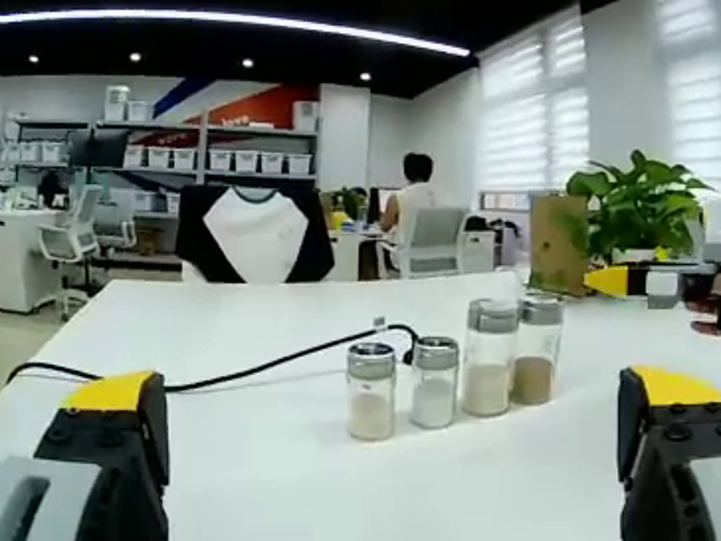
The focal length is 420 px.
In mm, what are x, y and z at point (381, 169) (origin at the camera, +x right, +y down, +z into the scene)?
(282, -1386, 5599)

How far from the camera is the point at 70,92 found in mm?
4071

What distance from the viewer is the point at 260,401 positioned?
0.45 meters

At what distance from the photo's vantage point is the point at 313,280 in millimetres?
1209

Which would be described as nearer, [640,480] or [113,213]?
[640,480]

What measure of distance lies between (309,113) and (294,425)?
509.1cm

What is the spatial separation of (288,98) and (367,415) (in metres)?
5.35

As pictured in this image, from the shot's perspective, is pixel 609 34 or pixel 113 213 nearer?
pixel 609 34

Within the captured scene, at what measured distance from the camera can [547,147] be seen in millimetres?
3233

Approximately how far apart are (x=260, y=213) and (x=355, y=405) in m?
0.91

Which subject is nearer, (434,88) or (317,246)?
(317,246)

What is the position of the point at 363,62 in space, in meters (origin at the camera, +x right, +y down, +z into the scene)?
(0.007, -2.676, 4.913)

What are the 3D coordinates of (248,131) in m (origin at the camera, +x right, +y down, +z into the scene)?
(-1.411, -1.662, 4.807)

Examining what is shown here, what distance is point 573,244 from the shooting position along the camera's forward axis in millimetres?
896

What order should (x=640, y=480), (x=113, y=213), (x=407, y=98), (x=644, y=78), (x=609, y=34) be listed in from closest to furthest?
(x=640, y=480), (x=644, y=78), (x=609, y=34), (x=113, y=213), (x=407, y=98)

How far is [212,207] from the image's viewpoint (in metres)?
1.11

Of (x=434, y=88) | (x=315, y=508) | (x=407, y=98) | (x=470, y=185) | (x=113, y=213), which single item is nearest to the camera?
(x=315, y=508)

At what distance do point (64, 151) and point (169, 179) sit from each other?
146.3 centimetres

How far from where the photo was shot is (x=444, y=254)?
9.387ft

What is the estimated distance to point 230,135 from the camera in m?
4.82

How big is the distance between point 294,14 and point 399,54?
1.59 meters

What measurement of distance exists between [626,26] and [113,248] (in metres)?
5.28

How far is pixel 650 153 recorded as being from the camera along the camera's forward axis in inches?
85.90
